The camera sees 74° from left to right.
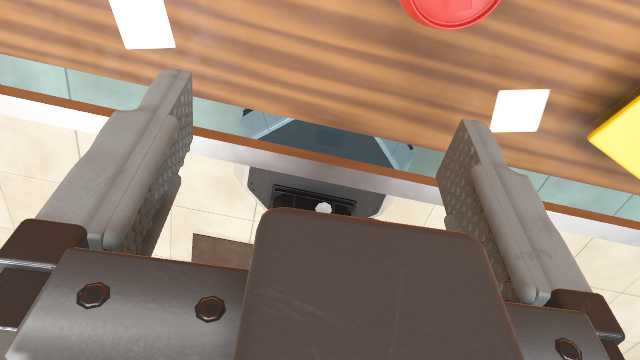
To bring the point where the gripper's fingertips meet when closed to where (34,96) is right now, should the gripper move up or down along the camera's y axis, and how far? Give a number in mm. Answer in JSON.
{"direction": "up", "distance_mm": 63}

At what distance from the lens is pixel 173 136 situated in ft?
0.394

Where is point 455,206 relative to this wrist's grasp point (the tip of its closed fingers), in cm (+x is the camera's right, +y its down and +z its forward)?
(4.5, 2.8, -1.2)

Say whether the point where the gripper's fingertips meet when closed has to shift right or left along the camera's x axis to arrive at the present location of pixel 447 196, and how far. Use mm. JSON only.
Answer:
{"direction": "right", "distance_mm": 44}

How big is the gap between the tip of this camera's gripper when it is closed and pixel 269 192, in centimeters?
109.1

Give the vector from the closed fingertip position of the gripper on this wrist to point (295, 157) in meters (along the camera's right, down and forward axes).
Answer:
(-0.027, -0.004, 0.281)

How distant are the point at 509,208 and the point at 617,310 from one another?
227.7 centimetres

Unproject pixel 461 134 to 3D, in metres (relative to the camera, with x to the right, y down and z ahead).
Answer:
(0.050, -0.016, 0.151)

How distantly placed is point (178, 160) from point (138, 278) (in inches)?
3.10

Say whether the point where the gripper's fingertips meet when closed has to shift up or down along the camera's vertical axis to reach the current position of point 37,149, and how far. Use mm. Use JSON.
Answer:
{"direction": "up", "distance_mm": 88}

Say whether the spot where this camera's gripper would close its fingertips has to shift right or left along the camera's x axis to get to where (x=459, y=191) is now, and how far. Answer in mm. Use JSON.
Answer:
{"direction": "right", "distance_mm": 46}

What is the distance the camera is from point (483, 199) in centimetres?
12.2

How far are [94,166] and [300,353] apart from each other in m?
0.080

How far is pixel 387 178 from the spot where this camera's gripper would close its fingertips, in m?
0.301

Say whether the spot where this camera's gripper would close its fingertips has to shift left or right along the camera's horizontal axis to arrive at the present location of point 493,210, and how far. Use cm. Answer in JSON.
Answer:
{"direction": "right", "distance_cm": 4.6}

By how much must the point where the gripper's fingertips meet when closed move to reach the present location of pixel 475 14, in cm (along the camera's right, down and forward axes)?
(8.7, -7.6, 8.7)

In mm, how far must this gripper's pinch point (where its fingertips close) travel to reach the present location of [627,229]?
477

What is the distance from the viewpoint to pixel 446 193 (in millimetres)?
155

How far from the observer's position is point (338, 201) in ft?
4.042

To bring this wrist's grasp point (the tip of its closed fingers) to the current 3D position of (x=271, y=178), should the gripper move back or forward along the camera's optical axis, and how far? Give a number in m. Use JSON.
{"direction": "forward", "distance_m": 1.046}
